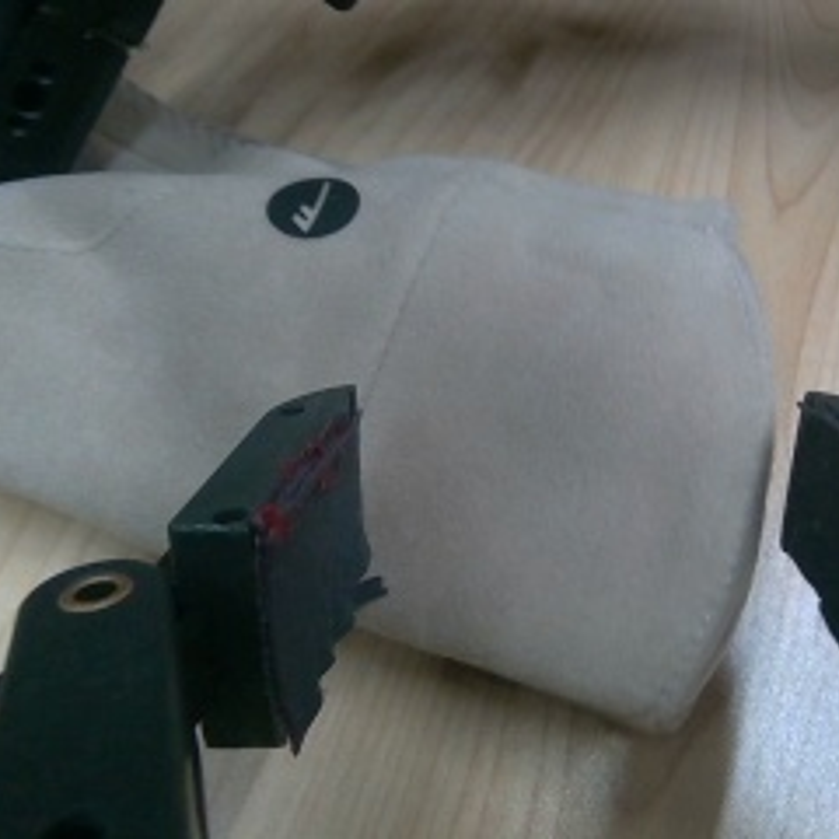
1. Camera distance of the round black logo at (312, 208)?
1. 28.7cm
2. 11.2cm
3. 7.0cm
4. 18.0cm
2
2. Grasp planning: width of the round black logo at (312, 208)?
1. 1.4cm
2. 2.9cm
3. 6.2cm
1
